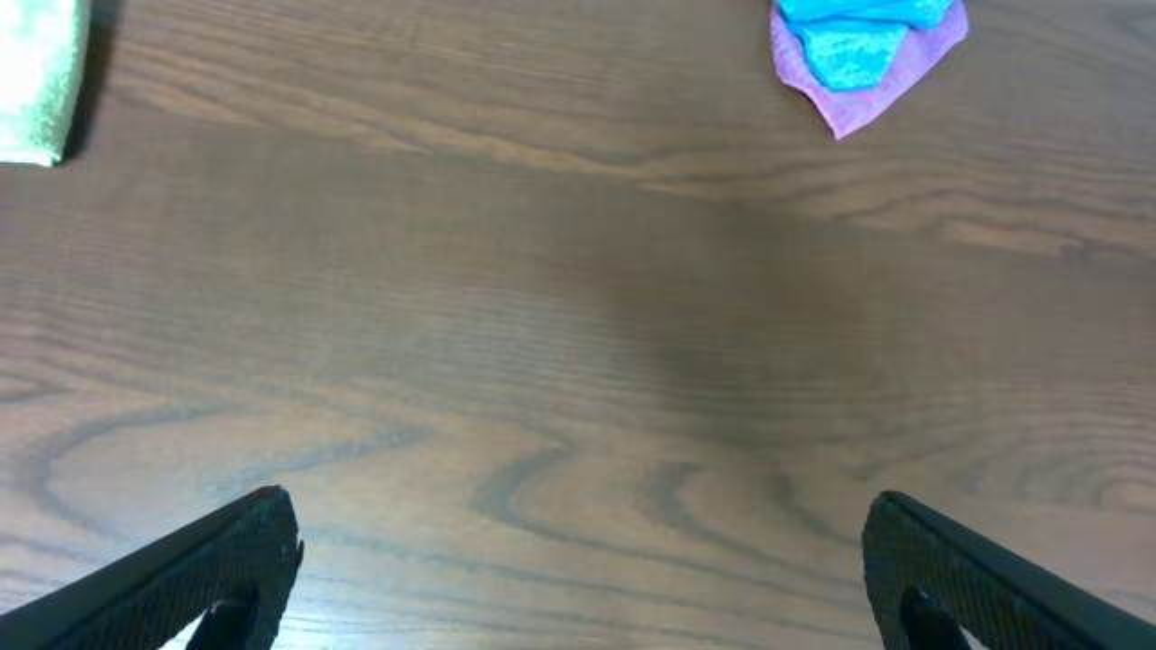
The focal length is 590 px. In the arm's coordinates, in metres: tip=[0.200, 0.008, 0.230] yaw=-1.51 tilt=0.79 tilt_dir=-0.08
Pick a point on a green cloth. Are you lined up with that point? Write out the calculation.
Green cloth: pixel (46, 83)
Spot straight below the gripper: (513, 538)
Gap right in the picture ≈ -0.282 m
Gap up in the picture ≈ 0.245 m
Picture right, in the arm's axes = (cos(yaw), sin(yaw)) = (cos(-1.51), sin(-1.51)) = (0.061, -0.998)
Picture up, in the arm's axes = (-sin(yaw), cos(yaw)) = (0.998, 0.061)
Move = gap right × picture right + gap up × picture up = -0.282 × (0.061, -0.998) + 0.245 × (0.998, 0.061) = (0.227, 0.296) m
Target = tip + move = (0.200, 0.008) + (0.227, 0.296) = (0.427, 0.304) m
Length of the move = √(0.227² + 0.296²) = 0.373 m
Lined up (within 0.02 m)? 0.373 ≥ 0.02, so no
